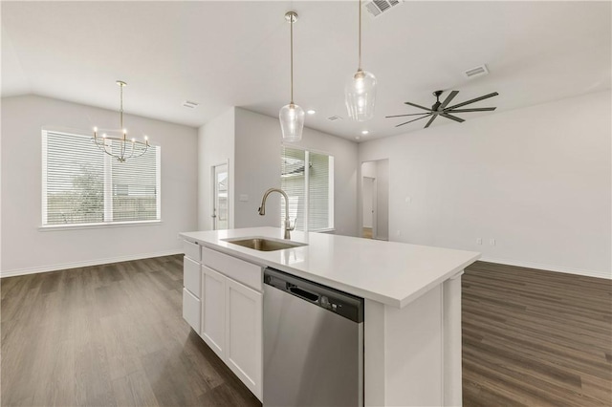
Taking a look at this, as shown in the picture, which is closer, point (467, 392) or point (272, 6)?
point (467, 392)

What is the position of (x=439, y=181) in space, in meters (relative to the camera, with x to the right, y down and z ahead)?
(3.13, -0.53, 5.88)

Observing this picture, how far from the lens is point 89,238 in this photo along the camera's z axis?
15.3 feet

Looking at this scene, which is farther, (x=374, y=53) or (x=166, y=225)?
(x=166, y=225)

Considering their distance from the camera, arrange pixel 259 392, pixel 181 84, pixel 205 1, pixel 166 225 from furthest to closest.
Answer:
pixel 166 225
pixel 181 84
pixel 205 1
pixel 259 392

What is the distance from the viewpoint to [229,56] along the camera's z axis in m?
3.06

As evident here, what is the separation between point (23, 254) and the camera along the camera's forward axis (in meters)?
4.07

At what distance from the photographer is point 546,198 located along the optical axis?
4.50 meters

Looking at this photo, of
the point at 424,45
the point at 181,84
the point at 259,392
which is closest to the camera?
the point at 259,392

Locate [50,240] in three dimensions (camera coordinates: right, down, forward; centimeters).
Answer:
(-438, 63, 428)

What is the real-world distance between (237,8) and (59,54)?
2.45 meters

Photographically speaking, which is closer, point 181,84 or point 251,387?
point 251,387

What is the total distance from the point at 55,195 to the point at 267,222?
3.70m

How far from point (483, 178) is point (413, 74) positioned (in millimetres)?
3072

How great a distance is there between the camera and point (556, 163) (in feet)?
14.5

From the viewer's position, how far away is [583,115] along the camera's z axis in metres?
4.16

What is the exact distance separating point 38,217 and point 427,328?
19.4 ft

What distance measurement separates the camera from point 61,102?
4.41 m

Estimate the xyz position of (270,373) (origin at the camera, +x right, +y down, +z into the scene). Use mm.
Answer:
(-193, 915, 1348)

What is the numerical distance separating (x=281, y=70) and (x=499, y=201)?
484 centimetres

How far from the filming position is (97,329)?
240cm

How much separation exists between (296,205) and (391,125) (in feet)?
9.58

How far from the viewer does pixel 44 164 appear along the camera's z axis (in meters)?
4.26
